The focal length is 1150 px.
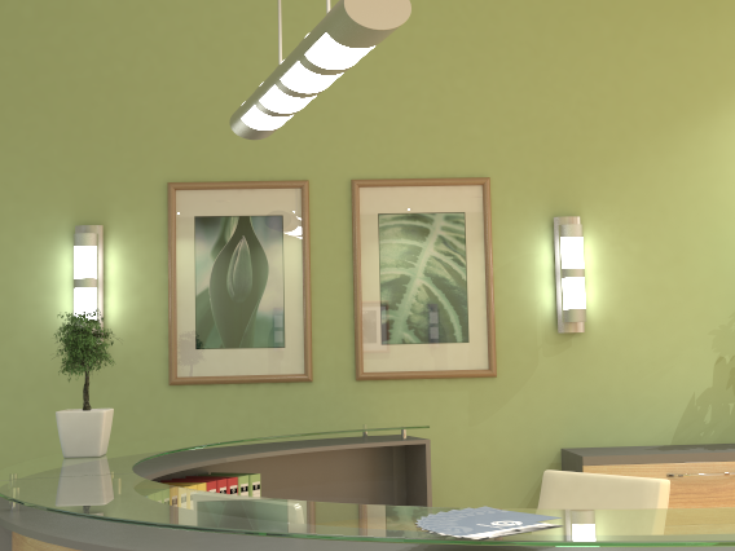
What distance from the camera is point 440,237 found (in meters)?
5.73

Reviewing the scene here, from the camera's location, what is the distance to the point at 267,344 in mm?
5652

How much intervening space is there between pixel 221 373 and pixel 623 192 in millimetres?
2204

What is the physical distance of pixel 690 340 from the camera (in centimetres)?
576

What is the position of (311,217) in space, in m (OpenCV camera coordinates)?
(-0.28, -0.29, 5.71)

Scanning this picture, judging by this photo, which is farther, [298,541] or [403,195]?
[403,195]

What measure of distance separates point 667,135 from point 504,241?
101 centimetres

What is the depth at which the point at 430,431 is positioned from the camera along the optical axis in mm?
5663

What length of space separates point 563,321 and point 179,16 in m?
2.45

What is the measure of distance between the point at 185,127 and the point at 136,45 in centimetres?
48

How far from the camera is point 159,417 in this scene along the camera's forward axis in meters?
5.60

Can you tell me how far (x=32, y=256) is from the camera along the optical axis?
563cm

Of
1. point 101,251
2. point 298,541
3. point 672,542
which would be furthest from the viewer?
point 101,251

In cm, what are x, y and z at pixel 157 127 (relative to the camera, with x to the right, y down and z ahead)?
(-105, -74, 570)

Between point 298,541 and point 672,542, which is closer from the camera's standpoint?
point 672,542

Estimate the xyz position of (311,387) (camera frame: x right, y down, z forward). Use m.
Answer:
(-0.28, 0.55, 5.65)

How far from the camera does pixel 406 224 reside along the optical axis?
572 centimetres

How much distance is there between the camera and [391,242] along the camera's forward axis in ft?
18.8

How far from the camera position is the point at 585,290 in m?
5.75

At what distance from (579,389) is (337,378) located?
1.20 meters

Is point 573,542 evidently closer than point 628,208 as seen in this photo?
Yes

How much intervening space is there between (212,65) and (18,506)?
10.6 feet

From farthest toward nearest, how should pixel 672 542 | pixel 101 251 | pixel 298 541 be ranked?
pixel 101 251 > pixel 298 541 > pixel 672 542
